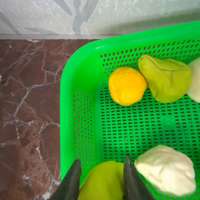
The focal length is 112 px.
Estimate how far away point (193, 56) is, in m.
0.204
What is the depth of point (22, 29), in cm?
34.1
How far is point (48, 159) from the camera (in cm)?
26.9
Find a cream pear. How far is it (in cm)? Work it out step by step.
Pixel: (165, 169)
Opposite edges: (154, 186), (185, 155)
Size in pixels = √((185 − 154)² + (186 − 155)²) = 44 px
True size ≈ 6.7 cm
Distance from the camera = focal length × true size / size in pixels = 112 × 6.7 / 44 = 17.1 cm
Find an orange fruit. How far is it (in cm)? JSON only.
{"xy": [126, 86], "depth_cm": 19.2}
